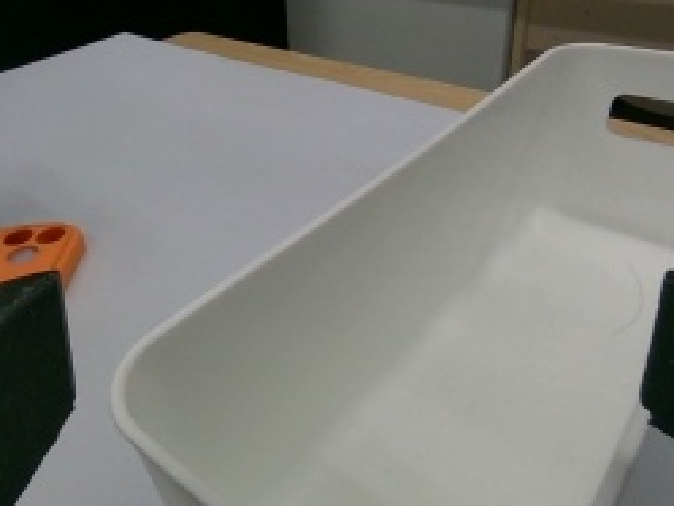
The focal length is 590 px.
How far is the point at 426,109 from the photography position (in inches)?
18.59

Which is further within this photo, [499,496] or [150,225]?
[150,225]

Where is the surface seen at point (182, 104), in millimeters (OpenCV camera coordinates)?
(-137, -132, 514)

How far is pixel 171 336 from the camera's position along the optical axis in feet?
0.46

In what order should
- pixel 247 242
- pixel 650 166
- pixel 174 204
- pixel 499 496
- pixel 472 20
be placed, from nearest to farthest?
pixel 499 496 → pixel 650 166 → pixel 247 242 → pixel 174 204 → pixel 472 20

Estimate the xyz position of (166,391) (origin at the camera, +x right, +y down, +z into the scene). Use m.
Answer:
(-0.042, 0.034, 0.143)

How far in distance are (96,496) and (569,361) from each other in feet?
0.63

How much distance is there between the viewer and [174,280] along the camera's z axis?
0.31 meters

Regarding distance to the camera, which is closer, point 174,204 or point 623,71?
point 623,71

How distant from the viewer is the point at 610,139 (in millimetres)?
299

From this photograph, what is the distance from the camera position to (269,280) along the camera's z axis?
162 millimetres

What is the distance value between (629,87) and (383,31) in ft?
4.88

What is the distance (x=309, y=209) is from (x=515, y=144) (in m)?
0.13

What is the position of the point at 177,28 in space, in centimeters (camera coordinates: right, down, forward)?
(-41.6, -58.4, 149.9)

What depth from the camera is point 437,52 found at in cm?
160.2

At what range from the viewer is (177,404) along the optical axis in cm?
14.8

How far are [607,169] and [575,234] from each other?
37 millimetres

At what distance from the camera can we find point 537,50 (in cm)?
145.5

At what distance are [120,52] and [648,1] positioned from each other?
3.683 feet

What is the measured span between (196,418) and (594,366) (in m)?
0.17

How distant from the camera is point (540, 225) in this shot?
0.32 m

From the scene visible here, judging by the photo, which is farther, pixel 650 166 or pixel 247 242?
pixel 247 242

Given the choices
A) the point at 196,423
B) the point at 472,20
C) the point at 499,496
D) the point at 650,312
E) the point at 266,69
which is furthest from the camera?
the point at 472,20
